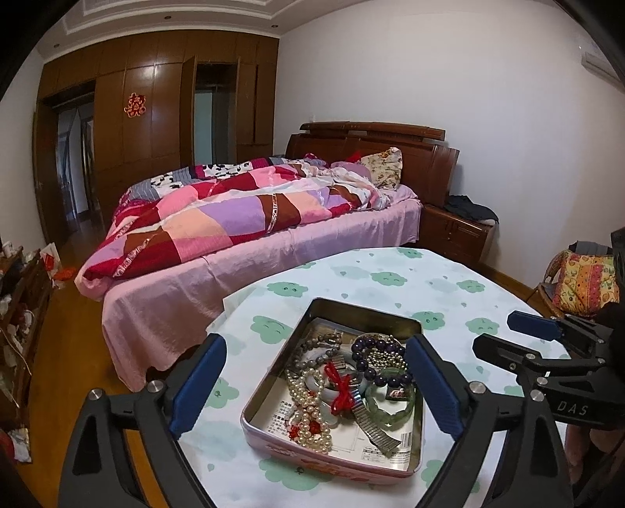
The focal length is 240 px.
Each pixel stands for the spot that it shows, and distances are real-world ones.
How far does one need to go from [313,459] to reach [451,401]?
0.137 m

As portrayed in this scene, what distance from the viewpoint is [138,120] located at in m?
1.882

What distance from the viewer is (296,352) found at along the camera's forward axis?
0.900 ft

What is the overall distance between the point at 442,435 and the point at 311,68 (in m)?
3.499

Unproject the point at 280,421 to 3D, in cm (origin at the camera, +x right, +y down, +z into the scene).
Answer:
(-3.3, 14.7, 19.7)

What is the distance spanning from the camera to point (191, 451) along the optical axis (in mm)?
154

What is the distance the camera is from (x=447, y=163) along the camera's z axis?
4.875ft

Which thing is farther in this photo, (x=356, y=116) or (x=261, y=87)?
(x=261, y=87)

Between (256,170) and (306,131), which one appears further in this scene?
(306,131)

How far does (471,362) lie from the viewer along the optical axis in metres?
0.266

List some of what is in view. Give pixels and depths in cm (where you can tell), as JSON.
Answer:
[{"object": "open pink tin", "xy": [313, 463], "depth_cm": 14.5}, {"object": "red cord", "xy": [342, 387]}, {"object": "grey bead string", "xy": [316, 348]}, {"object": "green bangle", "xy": [391, 405]}, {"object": "pearl strand", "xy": [309, 410]}, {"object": "dark purple bead bracelet", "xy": [375, 362]}]

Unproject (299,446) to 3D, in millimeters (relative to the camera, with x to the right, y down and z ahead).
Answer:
(-11, 128, 139)

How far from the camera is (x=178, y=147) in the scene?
8.021 feet

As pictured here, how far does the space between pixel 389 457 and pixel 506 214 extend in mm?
1956

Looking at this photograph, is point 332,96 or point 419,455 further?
point 332,96

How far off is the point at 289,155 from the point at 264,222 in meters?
2.161

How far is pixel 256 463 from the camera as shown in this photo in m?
0.155

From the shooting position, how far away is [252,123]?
9.560 ft
